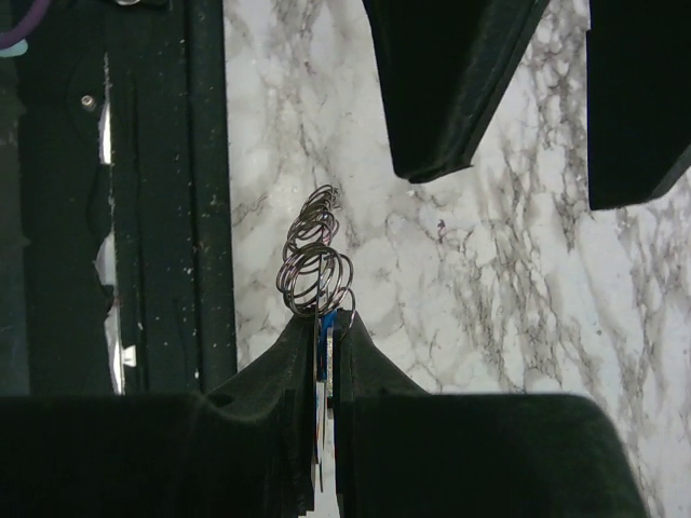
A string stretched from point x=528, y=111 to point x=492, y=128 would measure 2.2 inches.
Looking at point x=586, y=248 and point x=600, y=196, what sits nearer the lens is point x=600, y=196.
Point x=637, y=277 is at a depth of 20.5 inches.
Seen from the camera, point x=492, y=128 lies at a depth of 18.1 inches.
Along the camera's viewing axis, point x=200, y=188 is 14.7 inches out.
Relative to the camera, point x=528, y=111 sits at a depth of 18.7 inches.
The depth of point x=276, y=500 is 2.8 inches.
